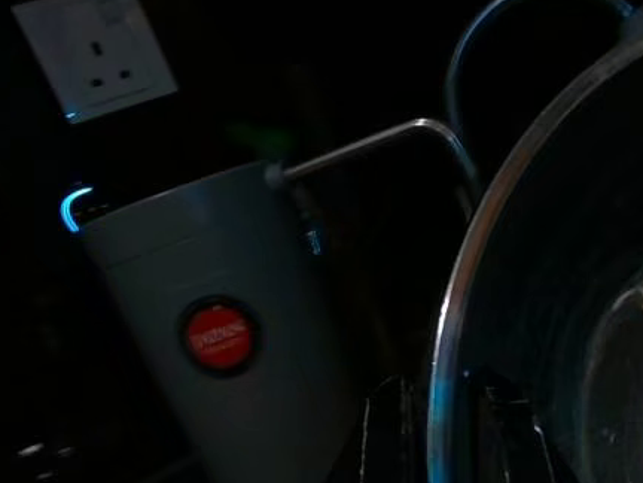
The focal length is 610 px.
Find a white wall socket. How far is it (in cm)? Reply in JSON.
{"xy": [96, 51], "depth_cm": 40.1}
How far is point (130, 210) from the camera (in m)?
0.351
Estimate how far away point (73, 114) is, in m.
0.403
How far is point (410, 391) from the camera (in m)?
0.095
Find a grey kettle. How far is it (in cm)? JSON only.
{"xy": [229, 388], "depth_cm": 36.4}
